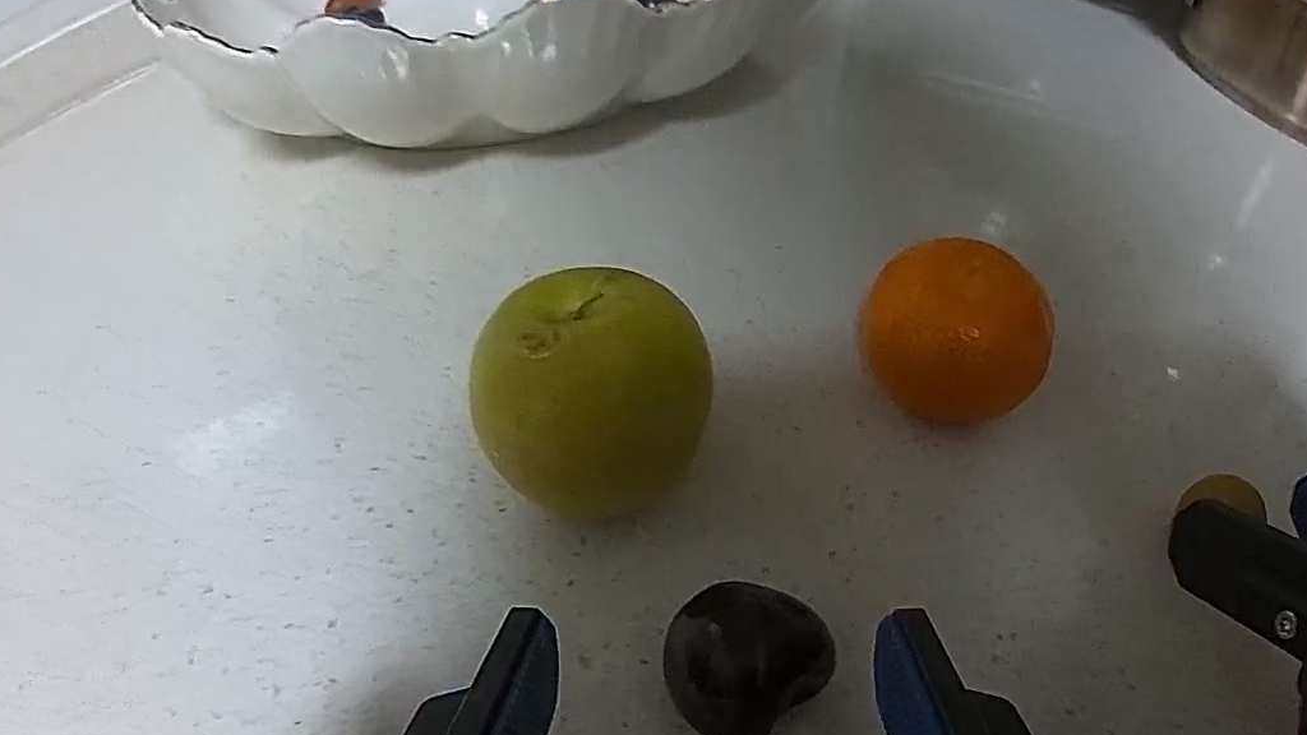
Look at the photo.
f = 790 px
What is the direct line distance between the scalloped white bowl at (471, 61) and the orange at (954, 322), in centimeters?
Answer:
13.7 cm
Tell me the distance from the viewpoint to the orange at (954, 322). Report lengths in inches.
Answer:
6.4 in
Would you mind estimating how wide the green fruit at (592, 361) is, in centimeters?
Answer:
4.4 cm
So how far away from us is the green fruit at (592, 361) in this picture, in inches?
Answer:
5.2 in
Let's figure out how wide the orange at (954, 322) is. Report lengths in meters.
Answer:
0.044 m
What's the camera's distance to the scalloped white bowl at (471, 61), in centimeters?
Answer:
18.3 cm
